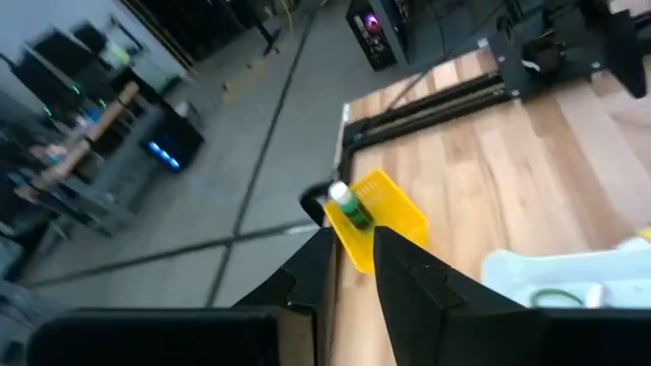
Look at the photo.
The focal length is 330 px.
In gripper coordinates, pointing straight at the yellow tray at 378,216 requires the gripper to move down.
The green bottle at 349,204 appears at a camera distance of 49.6 cm.
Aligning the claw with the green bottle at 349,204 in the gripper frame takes 2.1 cm to the right and 14.0 cm down.
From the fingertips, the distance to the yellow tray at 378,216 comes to 44.5 cm.
